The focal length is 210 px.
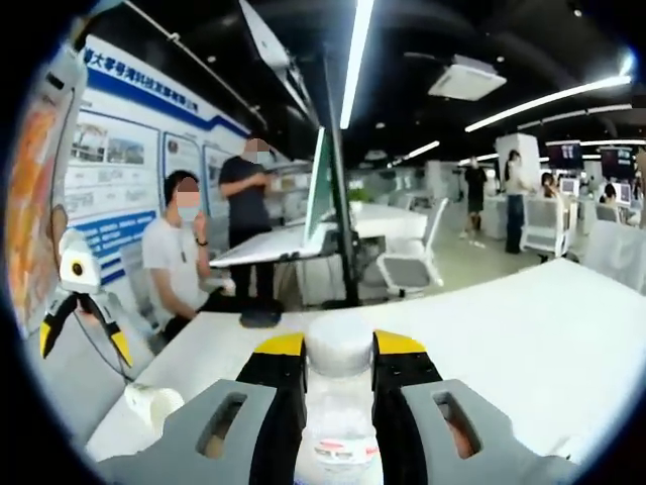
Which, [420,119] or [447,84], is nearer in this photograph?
[447,84]

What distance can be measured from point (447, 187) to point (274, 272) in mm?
4013

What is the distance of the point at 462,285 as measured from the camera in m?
1.92

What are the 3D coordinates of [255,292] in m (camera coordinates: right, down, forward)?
(-0.717, 0.519, 1.789)

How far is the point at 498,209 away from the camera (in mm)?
2958

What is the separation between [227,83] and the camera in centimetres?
235.2

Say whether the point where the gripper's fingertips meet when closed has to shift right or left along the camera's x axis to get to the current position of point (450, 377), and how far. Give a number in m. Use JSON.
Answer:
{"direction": "right", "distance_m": 0.150}

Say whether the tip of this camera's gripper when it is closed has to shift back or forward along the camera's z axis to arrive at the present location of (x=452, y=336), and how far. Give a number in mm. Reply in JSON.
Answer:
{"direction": "forward", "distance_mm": 176}

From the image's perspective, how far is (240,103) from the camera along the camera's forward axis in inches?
116.84

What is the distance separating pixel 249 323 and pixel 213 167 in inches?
109.32

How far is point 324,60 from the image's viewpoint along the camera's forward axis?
473 millimetres

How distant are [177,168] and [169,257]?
1.52m

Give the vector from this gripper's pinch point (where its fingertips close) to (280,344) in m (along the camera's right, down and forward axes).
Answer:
(-0.037, -0.006, -0.041)

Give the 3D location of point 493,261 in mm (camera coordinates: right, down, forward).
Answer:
(2147, 357, 2324)

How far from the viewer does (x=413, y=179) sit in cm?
428.7

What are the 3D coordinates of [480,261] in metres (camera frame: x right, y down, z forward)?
(1.997, 0.359, 2.434)

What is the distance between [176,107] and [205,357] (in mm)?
2566

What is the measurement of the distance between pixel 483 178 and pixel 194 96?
5074 millimetres

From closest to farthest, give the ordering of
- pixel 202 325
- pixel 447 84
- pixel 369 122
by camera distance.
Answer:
pixel 202 325, pixel 447 84, pixel 369 122

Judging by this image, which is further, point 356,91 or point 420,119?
point 420,119

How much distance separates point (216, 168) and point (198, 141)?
0.52 metres

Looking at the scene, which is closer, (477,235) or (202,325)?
(202,325)

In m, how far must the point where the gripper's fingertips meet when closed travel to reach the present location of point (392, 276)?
1.27

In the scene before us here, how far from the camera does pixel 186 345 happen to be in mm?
321

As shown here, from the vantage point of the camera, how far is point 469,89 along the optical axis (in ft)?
6.82

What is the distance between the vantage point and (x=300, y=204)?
4580mm

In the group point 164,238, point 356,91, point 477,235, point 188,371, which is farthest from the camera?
point 477,235
